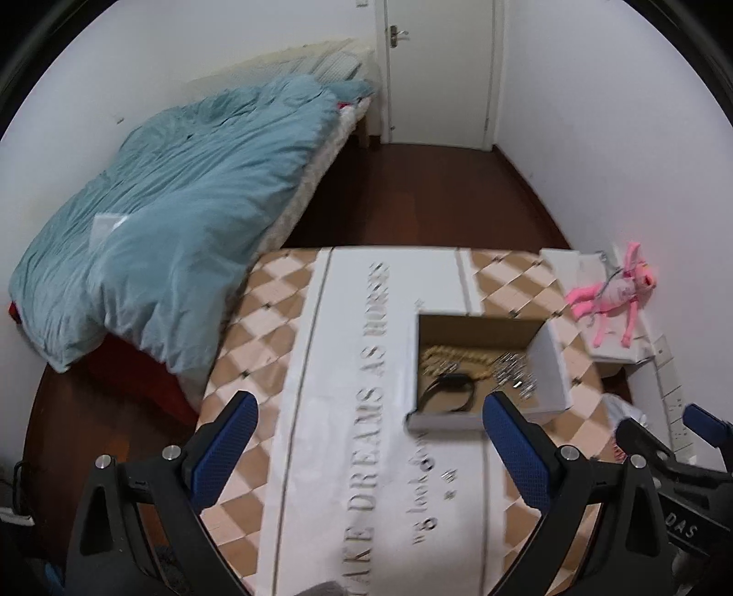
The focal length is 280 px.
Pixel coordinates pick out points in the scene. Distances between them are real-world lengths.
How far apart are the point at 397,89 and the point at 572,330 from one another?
2100mm

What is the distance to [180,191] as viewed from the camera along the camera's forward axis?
382 millimetres

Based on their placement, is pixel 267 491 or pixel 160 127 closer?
pixel 267 491

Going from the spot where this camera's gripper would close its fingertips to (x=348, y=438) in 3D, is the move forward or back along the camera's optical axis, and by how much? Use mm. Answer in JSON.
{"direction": "forward", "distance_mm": 164}

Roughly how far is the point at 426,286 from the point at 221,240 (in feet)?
1.077

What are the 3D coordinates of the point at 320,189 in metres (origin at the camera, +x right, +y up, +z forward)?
(-0.282, 0.717, 1.519)

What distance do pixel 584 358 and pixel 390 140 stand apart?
2.213 metres

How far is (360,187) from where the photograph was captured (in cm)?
151.3

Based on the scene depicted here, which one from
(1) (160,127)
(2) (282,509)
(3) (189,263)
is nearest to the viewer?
(2) (282,509)

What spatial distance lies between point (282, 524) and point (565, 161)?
5.158 feet

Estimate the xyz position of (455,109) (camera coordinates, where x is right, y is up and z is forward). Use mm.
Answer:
(668, 1552, 1679)

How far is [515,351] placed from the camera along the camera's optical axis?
345 millimetres

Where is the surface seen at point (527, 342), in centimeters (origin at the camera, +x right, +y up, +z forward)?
(21.3, -4.1, 33.4)

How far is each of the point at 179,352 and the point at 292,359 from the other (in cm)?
15.9

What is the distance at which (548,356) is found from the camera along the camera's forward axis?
0.941ft

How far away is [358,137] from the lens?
1884 millimetres

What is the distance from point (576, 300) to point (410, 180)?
1.216 metres

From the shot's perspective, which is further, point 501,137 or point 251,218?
point 501,137

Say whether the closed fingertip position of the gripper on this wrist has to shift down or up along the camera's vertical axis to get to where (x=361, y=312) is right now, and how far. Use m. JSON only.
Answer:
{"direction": "up", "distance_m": 0.034}

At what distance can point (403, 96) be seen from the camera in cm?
164.6

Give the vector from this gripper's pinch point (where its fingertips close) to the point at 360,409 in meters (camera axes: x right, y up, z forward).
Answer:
(-0.010, -0.079, 0.186)

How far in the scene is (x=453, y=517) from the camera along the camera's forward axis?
23.0 cm

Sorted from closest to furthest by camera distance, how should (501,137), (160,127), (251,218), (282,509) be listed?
(282,509), (251,218), (160,127), (501,137)

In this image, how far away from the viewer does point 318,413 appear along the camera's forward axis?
0.313 meters

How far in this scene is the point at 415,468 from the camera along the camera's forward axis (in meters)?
0.269

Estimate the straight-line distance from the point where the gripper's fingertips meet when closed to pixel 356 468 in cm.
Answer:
19.6

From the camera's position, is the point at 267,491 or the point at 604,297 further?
the point at 604,297
